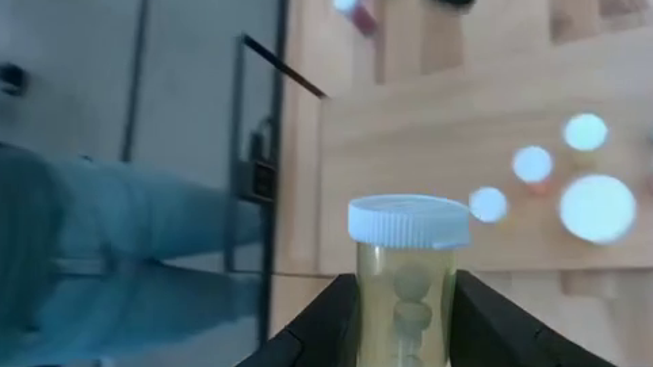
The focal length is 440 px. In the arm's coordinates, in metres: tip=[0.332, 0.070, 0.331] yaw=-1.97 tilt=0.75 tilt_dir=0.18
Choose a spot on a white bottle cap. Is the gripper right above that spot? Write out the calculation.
White bottle cap: pixel (396, 221)
Where the gripper would land: (393, 292)
Gap right in the picture ≈ 0.008 m
Gap up in the picture ≈ 0.013 m
Picture right, in the arm's axes = (cos(yaw), sin(yaw)) = (cos(-1.97), sin(-1.97)) = (-0.389, -0.921)
Picture up, in the arm's axes = (-sin(yaw), cos(yaw)) = (0.921, -0.389)
Move = gap right × picture right + gap up × picture up = 0.008 × (-0.389, -0.921) + 0.013 × (0.921, -0.389) = (0.009, -0.012) m
New position = tip + move = (0.332, 0.070) + (0.009, -0.012) = (0.341, 0.058) m
Length of the move = √(0.009² + (-0.012)²) = 0.015 m
Lined up (within 0.02 m)? 0.015 < 0.02, so yes
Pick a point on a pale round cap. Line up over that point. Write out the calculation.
Pale round cap: pixel (598, 201)
Where the gripper would land: (393, 292)
Gap right in the picture ≈ 0.060 m
Gap up in the picture ≈ 0.075 m
Picture right, in the arm's axes = (cos(yaw), sin(yaw)) = (cos(-1.97), sin(-1.97)) = (-0.389, -0.921)
Picture up, in the arm's axes = (-sin(yaw), cos(yaw)) = (0.921, -0.389)
Move = gap right × picture right + gap up × picture up = 0.060 × (-0.389, -0.921) + 0.075 × (0.921, -0.389) = (0.046, -0.084) m
New position = tip + move = (0.332, 0.070) + (0.046, -0.084) = (0.378, -0.014) m
Length of the move = √(0.046² + (-0.084)²) = 0.096 m
Lined up to begin with (within 0.02 m)? 0.096 ≥ 0.02, so no
